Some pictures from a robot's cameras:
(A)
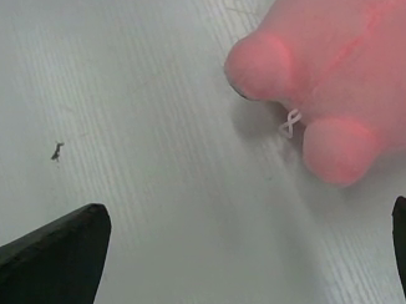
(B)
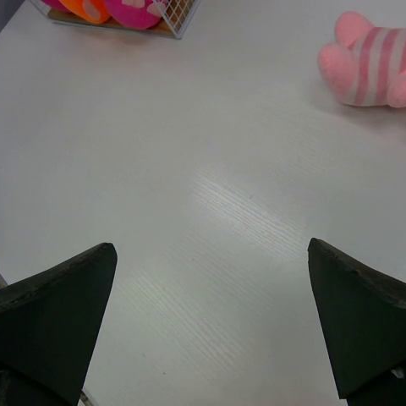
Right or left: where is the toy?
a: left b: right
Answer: a
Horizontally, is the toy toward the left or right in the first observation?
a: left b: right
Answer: b
